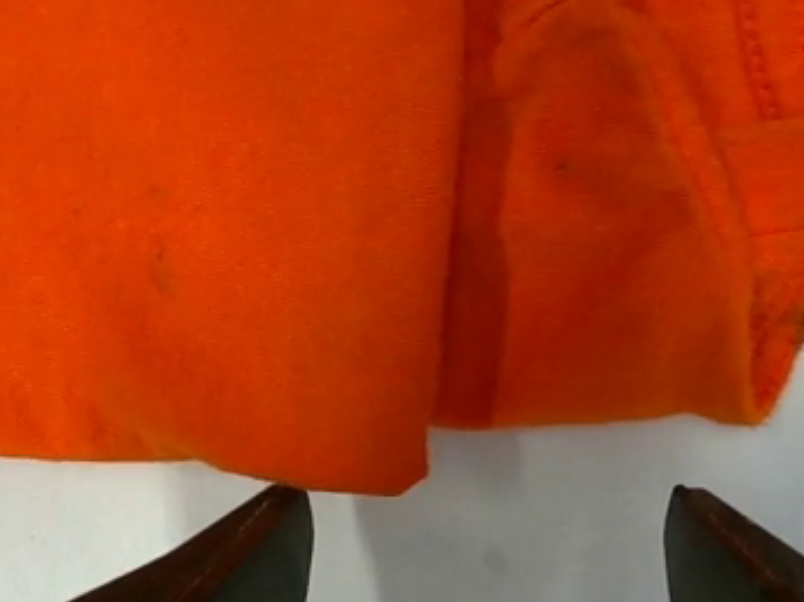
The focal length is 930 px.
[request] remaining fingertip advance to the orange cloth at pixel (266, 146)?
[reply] 2.4 centimeters
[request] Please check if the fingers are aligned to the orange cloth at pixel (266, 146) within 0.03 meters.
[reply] no
